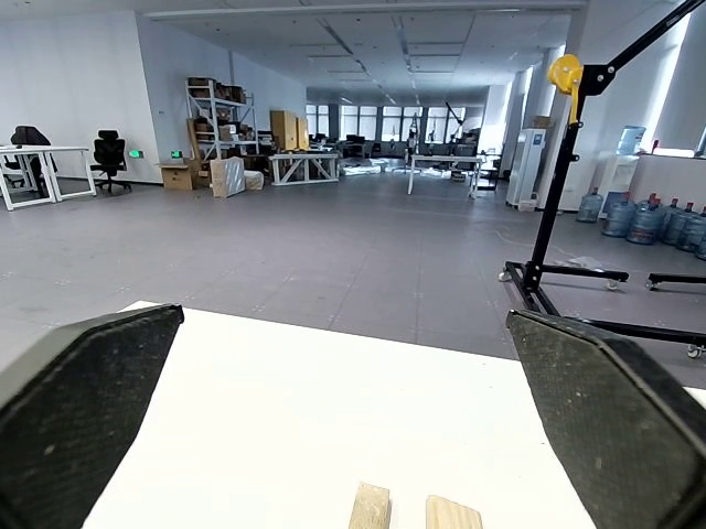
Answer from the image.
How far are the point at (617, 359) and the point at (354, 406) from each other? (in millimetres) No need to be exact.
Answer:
Around 318 mm
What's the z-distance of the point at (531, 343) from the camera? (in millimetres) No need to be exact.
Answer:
Around 87 mm
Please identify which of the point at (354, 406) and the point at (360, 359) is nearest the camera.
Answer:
The point at (354, 406)
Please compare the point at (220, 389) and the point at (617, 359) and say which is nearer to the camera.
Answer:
The point at (617, 359)
